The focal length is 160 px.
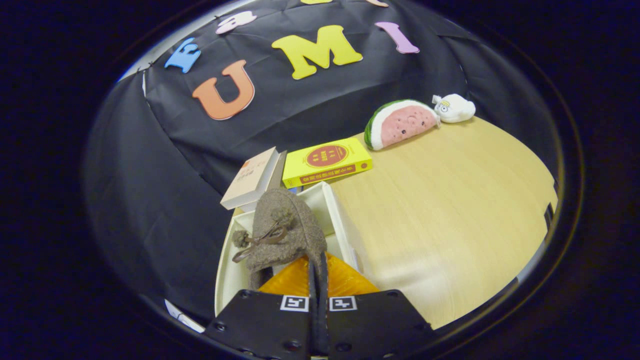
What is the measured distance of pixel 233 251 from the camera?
0.20m

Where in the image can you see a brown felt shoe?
[282,235]

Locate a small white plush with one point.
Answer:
(454, 108)

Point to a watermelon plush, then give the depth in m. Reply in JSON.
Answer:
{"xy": [399, 123], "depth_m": 0.447}

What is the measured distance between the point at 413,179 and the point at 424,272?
26.4 centimetres

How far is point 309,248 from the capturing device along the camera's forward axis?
4.86 inches

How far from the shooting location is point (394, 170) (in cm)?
42.5

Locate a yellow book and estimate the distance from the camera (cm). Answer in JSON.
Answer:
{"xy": [327, 161], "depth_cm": 48.1}

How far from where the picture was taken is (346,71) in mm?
575

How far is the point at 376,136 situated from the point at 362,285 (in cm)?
48.5

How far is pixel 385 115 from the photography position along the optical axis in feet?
1.47

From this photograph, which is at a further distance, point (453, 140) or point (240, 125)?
point (240, 125)

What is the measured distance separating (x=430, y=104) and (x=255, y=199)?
1.06m

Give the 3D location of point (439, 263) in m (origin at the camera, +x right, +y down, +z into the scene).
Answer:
(0.190, 0.155, 0.180)

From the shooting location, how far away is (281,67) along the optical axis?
20.86 inches

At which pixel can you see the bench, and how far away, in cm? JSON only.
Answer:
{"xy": [450, 210], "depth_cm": 24.9}

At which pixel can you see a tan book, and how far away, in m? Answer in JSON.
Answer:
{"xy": [252, 179], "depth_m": 0.480}

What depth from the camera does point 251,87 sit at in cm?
56.9

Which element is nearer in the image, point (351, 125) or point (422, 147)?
point (422, 147)

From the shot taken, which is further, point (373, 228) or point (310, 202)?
point (373, 228)

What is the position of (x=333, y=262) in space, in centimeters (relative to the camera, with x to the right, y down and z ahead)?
(0.7, 7.7, 11.9)

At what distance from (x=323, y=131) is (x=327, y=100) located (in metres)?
0.18

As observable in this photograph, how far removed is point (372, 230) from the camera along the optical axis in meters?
0.30
